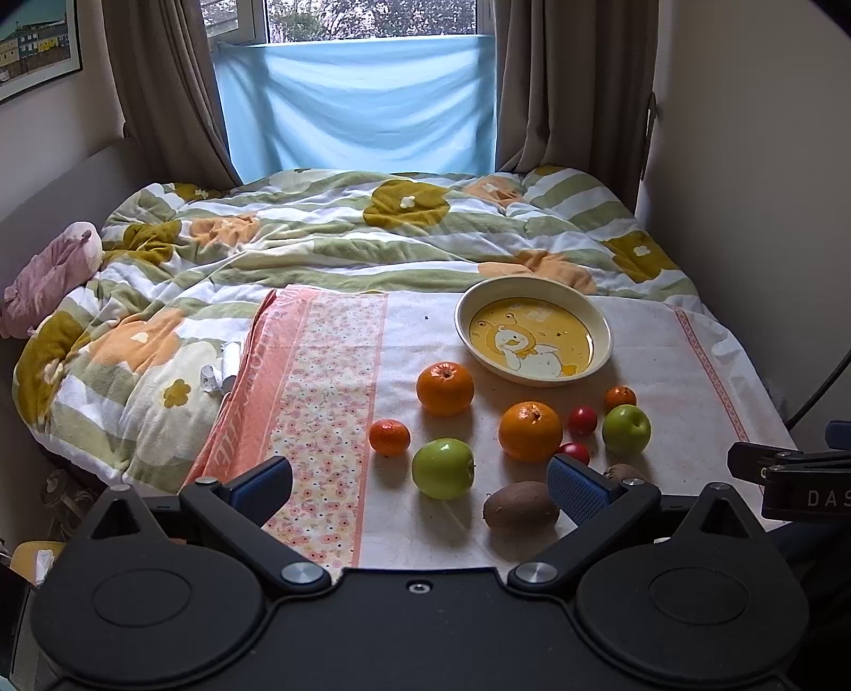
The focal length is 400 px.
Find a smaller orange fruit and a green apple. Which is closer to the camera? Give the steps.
Smaller orange fruit: at (388, 435), depth ≈ 36.4 cm
Green apple: at (441, 466), depth ≈ 32.6 cm
Compare the depths: 32.6 < 36.4
Closer to the camera: green apple
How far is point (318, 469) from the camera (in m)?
0.37
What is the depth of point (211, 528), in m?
0.07
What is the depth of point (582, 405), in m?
0.39
